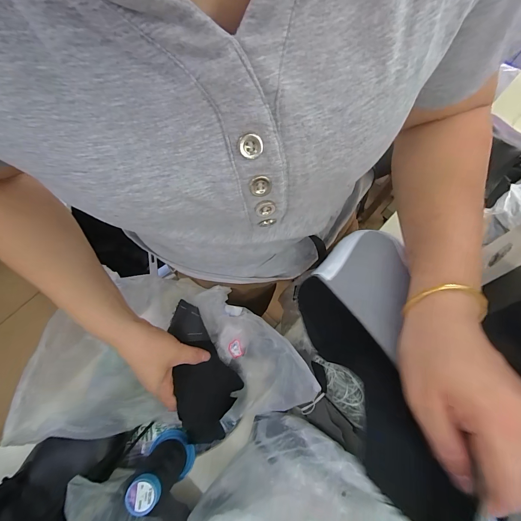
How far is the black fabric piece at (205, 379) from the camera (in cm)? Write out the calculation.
Endpoints: (186, 300), (201, 443)
Actual size ≈ 19.6 cm
Size in pixels = √((201 − 186)² + (443 − 300)²) = 144 px
Focal length ≈ 290 px
Depth = focal length × actual size / size in pixels = 290 × 19.6 / 144 = 39.5 cm
